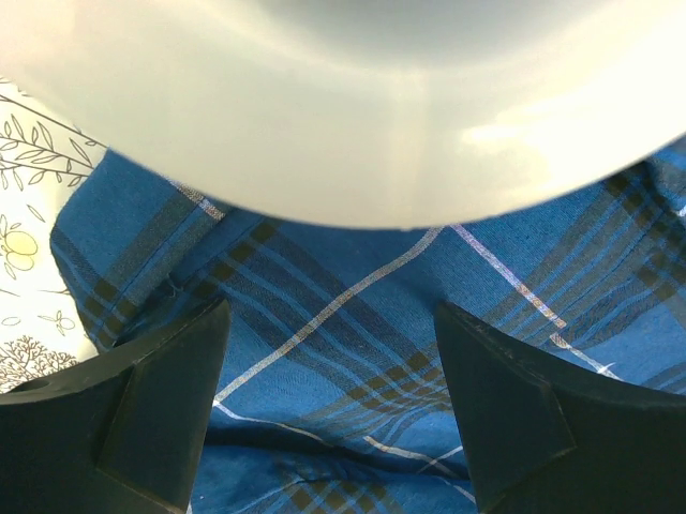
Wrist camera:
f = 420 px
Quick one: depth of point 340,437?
Roughly 8.0 inches.
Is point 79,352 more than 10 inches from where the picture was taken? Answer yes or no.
No.
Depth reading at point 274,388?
6.9 inches or so.
